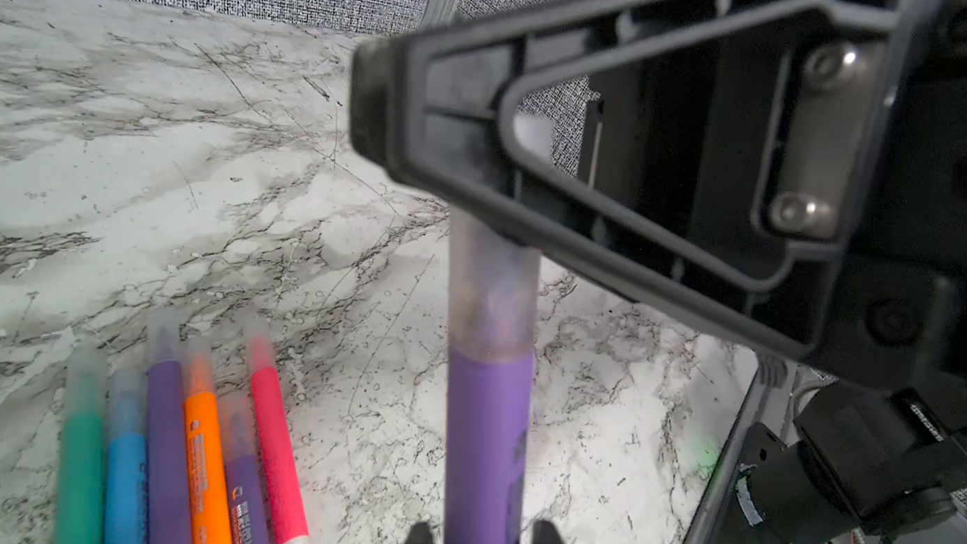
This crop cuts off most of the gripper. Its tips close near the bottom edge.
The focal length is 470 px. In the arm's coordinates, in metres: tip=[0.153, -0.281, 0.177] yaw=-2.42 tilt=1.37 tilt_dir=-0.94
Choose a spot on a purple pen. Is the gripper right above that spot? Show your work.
Purple pen: pixel (487, 453)
Going straight down, the gripper lands at: (477, 541)
Offset right in the image ≈ -0.009 m, ignoring height (the point only appears right of the landing spot because of the viewpoint)
Offset up in the image ≈ 0.004 m
Image right, in the arm's axes = (cos(yaw), sin(yaw)) = (cos(-2.42), sin(-2.42)) = (-0.751, -0.661)
Image up, in the arm's axes = (-sin(yaw), cos(yaw)) = (0.661, -0.751)
Move = offset right × image right + offset up × image up = -0.009 × (-0.751, -0.661) + 0.004 × (0.661, -0.751) = (0.009, 0.003) m
New position = tip + move = (0.153, -0.281) + (0.009, 0.003) = (0.162, -0.278) m
Length of the move = √(0.009² + 0.003²) = 0.009 m
Lined up (within 0.02 m)? 0.009 < 0.02, so yes
